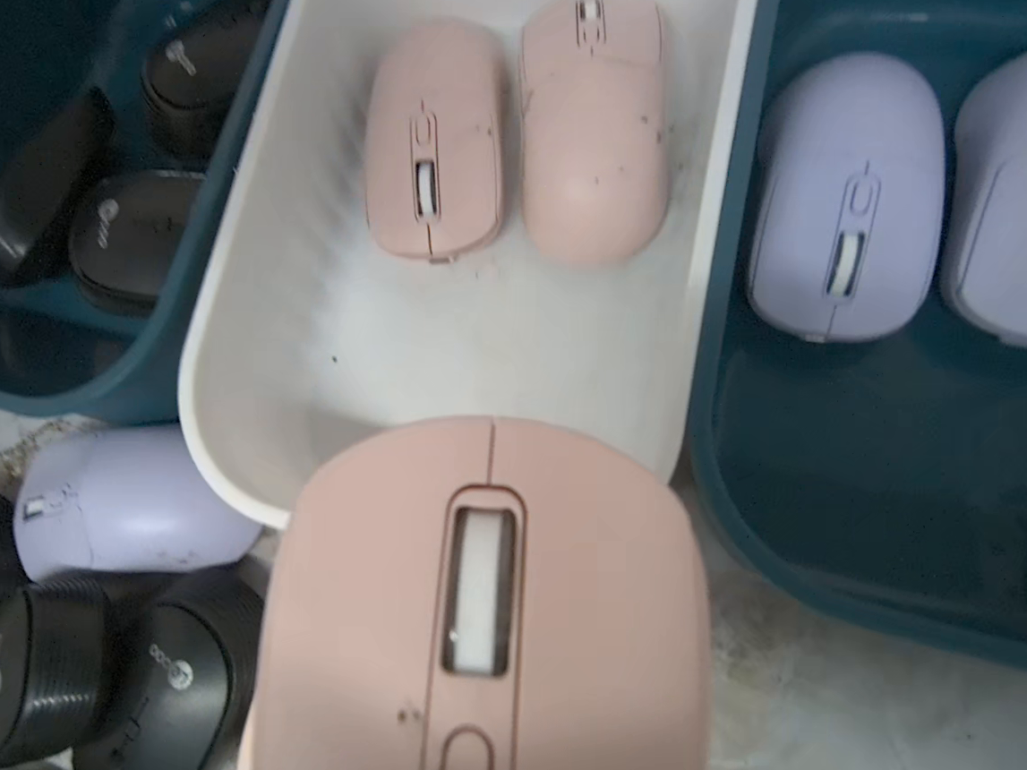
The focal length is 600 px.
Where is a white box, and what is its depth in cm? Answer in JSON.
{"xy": [342, 340], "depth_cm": 26.3}
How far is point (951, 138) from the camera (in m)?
0.23
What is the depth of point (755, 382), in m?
0.23
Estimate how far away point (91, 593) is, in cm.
22.5
